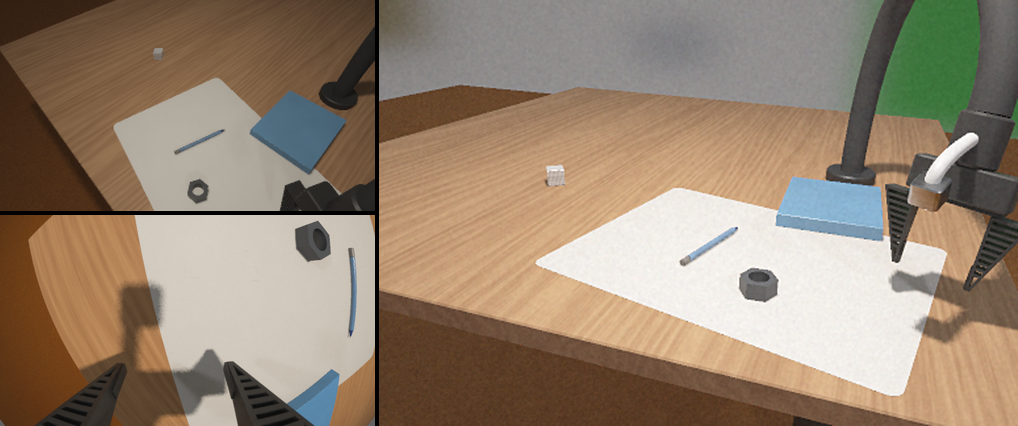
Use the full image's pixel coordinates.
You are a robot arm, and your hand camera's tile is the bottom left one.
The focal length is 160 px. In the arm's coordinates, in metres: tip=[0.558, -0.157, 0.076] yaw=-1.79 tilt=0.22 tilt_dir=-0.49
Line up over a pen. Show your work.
Pen: pixel (353, 290)
Going straight down, the gripper lands at: (174, 348)
Offset right in the image ≈ 0.258 m
Offset up in the image ≈ 0.061 m
Image right, in the arm's axes = (cos(yaw), sin(yaw)) = (cos(-1.79), sin(-1.79)) = (-0.217, -0.976)
Image up, in the arm's axes = (-sin(yaw), cos(yaw)) = (0.976, -0.217)
Move = offset right · image right + offset up · image up = 0.258 · (-0.217, -0.976) + 0.061 · (0.976, -0.217) = (0.004, -0.265) m
Target = tip + move = (0.558, -0.157) + (0.004, -0.265) = (0.562, -0.422) m
Length of the move = √(0.004² + (-0.265)²) = 0.265 m
Lined up before moving (within 0.02 m)? 0.265 ≥ 0.02, so no
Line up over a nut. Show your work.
Nut: pixel (308, 243)
Going straight down, the gripper lands at: (174, 348)
Offset right in the image ≈ 0.131 m
Offset up in the image ≈ 0.101 m
Image right, in the arm's axes = (cos(yaw), sin(yaw)) = (cos(-1.79), sin(-1.79)) = (-0.217, -0.976)
Image up, in the arm's axes = (-sin(yaw), cos(yaw)) = (0.976, -0.217)
Move = offset right · image right + offset up · image up = 0.131 · (-0.217, -0.976) + 0.101 · (0.976, -0.217) = (0.070, -0.150) m
Target = tip + move = (0.558, -0.157) + (0.070, -0.150) = (0.628, -0.307) m
Length of the move = √(0.070² + (-0.150)²) = 0.166 m
Lined up before moving (within 0.02 m)? 0.166 ≥ 0.02, so no
